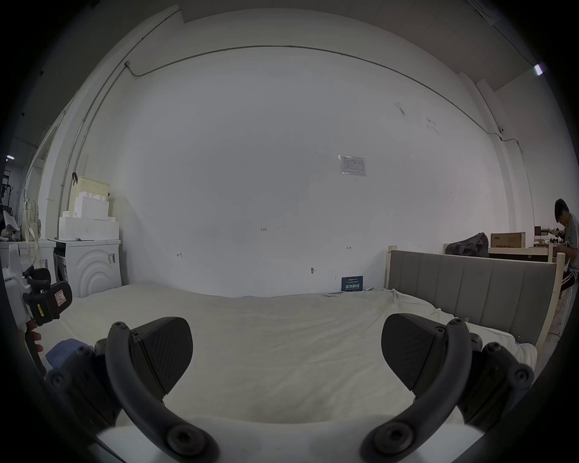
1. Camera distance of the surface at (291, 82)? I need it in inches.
47.3 inches
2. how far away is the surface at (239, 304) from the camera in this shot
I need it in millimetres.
926 millimetres
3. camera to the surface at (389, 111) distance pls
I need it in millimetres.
1272 millimetres
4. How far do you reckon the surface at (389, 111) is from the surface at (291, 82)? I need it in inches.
40.0 inches
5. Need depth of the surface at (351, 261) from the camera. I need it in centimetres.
119.2 centimetres
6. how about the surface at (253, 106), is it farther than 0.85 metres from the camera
Yes
